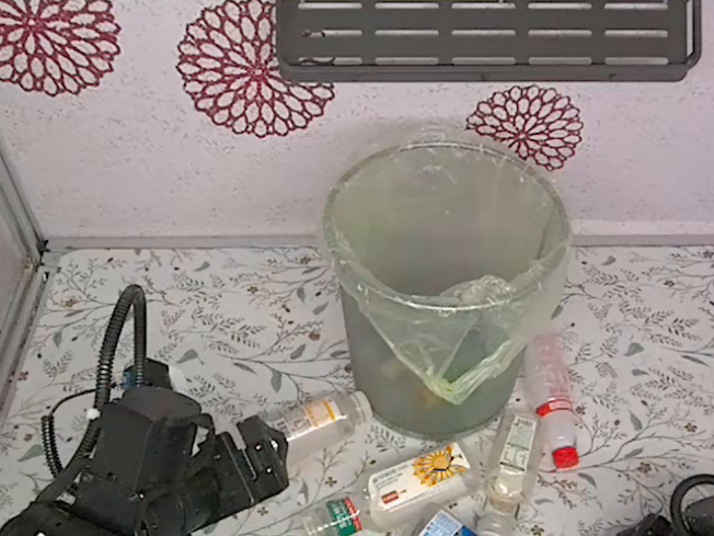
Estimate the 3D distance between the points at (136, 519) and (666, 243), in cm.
95.9
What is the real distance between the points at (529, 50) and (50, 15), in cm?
58.2
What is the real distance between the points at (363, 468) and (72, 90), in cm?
62.6
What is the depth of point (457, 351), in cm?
82.5
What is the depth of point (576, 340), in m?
1.13
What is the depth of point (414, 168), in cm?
96.0
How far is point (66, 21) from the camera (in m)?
1.00
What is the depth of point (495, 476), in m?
0.94
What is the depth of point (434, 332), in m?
0.81
